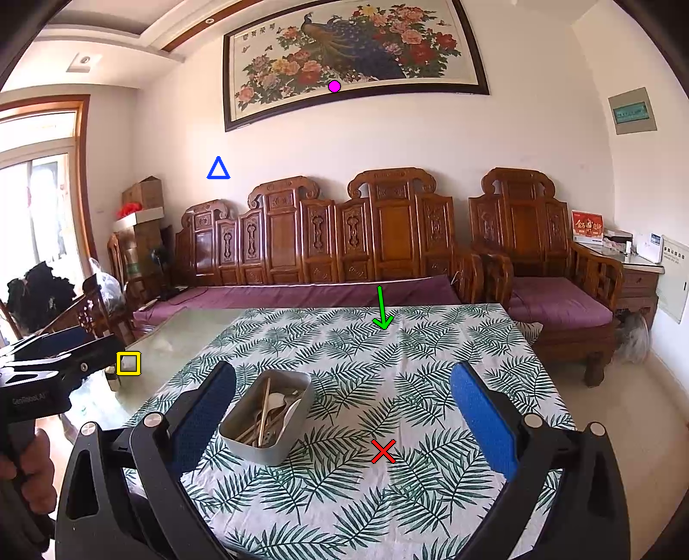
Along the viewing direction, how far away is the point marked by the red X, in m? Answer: ~0.38 metres
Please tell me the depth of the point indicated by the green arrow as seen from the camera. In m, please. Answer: ~0.78 metres
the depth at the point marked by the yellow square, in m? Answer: ~0.66 metres
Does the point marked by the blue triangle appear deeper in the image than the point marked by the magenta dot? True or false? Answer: true
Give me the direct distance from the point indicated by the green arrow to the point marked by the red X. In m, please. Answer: ~0.43 metres
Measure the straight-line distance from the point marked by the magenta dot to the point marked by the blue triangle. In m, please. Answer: ~1.01 metres
